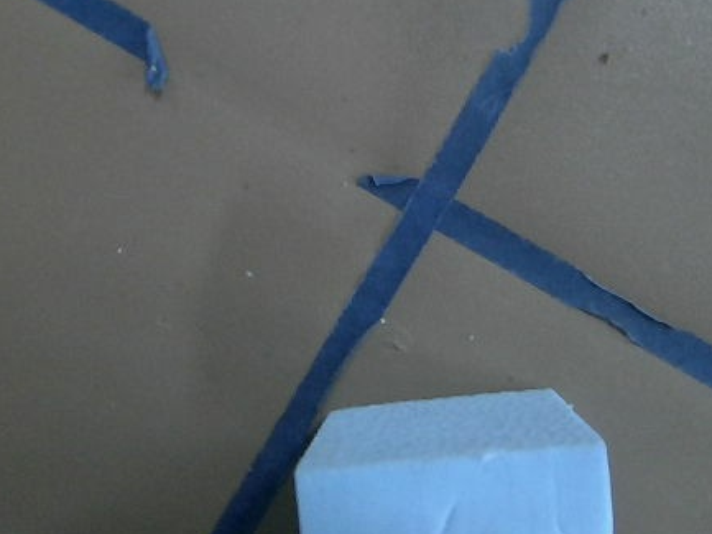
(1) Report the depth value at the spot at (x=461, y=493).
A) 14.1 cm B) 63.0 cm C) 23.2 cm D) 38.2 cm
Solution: A
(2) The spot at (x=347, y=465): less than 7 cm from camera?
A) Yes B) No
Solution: B
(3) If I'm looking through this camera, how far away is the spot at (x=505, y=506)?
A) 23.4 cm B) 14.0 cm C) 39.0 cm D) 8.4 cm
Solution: B
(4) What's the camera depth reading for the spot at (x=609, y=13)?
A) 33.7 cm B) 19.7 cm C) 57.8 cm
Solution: B
